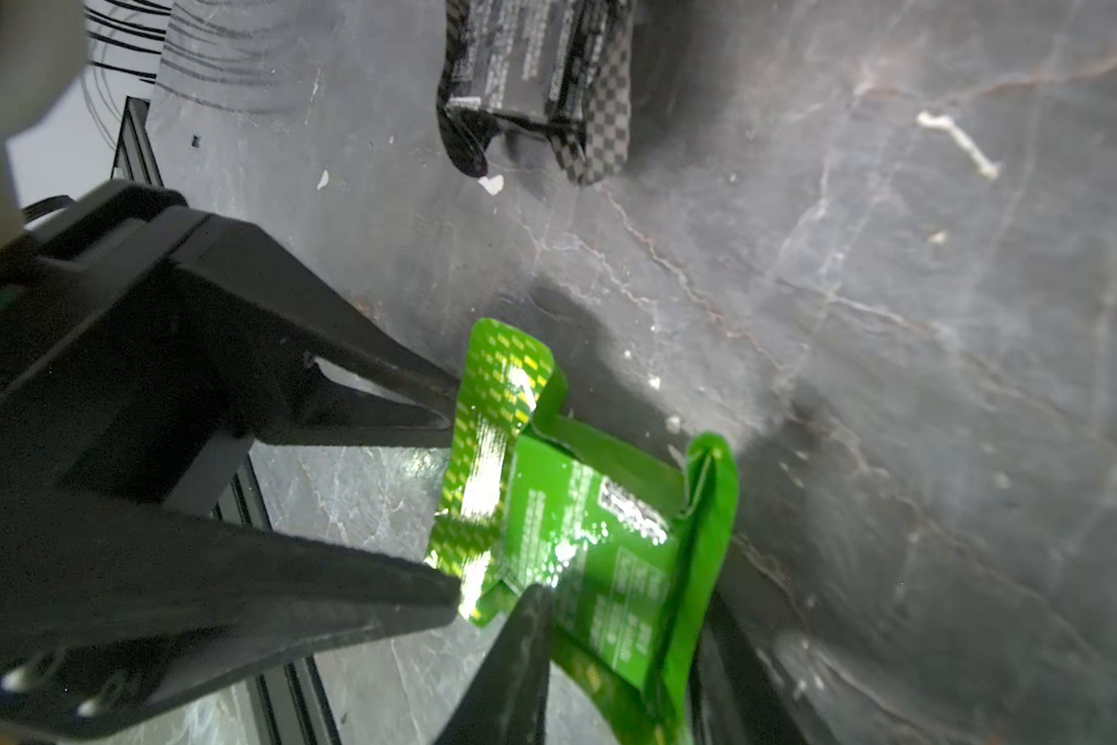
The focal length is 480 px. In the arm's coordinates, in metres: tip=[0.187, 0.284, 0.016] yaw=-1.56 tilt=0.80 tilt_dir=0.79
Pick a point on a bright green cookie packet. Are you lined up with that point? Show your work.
Bright green cookie packet: pixel (589, 530)
Where the gripper would land if it went straight down: (623, 597)
Offset right in the picture ~ -0.001 m
Offset up in the picture ~ 0.015 m
Picture right, in the arm's axes = (cos(yaw), sin(yaw)) = (cos(-1.56), sin(-1.56)) = (0.011, -1.000)
Picture up, in the arm's axes = (-sin(yaw), cos(yaw)) = (1.000, 0.011)
Move = offset right * picture right + offset up * picture up = -0.001 * (0.011, -1.000) + 0.015 * (1.000, 0.011) = (0.015, 0.001) m
New position = tip + move = (0.187, 0.284) + (0.015, 0.001) = (0.202, 0.285) m
Length of the move = sqrt(0.015**2 + 0.001**2) = 0.015 m
Lined up (within 0.02 m)? 0.015 < 0.02, so yes
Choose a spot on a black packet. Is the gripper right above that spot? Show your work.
Black packet: pixel (536, 52)
Where the gripper would land if it went straight down: (623, 597)
Offset right in the picture ~ -0.021 m
Offset up in the picture ~ 0.111 m
Picture right, in the arm's axes = (cos(yaw), sin(yaw)) = (cos(-1.56), sin(-1.56)) = (0.011, -1.000)
Picture up, in the arm's axes = (-sin(yaw), cos(yaw)) = (1.000, 0.011)
Move = offset right * picture right + offset up * picture up = -0.021 * (0.011, -1.000) + 0.111 * (1.000, 0.011) = (0.111, 0.022) m
New position = tip + move = (0.187, 0.284) + (0.111, 0.022) = (0.298, 0.306) m
Length of the move = sqrt(0.111**2 + 0.022**2) = 0.113 m
Lined up (within 0.02 m)? 0.113 >= 0.02, so no
